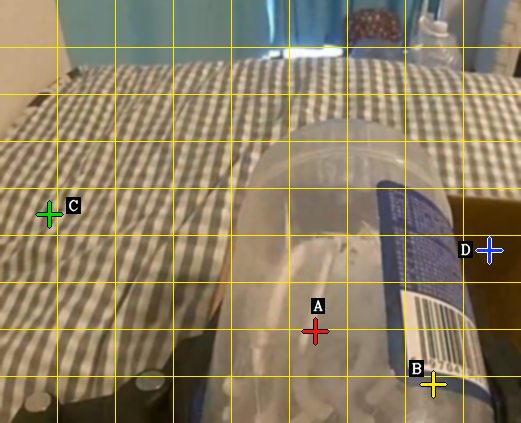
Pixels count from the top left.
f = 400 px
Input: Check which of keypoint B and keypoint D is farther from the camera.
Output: Keypoint D
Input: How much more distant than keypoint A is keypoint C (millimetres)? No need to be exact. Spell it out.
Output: Three hundred thirty-three millimetres
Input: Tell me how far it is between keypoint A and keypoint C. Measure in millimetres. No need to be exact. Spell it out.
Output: Four hundred sixteen millimetres
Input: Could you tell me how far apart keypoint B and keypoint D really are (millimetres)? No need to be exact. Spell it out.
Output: Two hundred forty-eight millimetres
